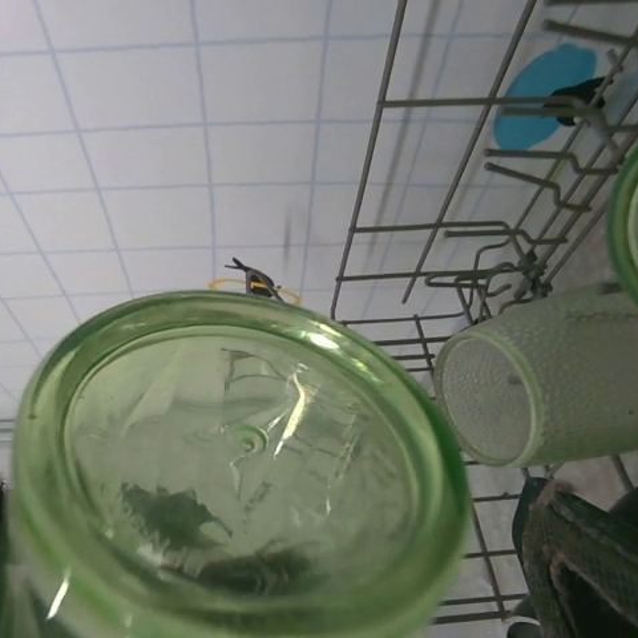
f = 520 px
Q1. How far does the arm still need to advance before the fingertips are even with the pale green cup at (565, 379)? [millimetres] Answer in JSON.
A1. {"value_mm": 92}

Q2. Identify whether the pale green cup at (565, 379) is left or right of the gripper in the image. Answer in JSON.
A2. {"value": "right"}

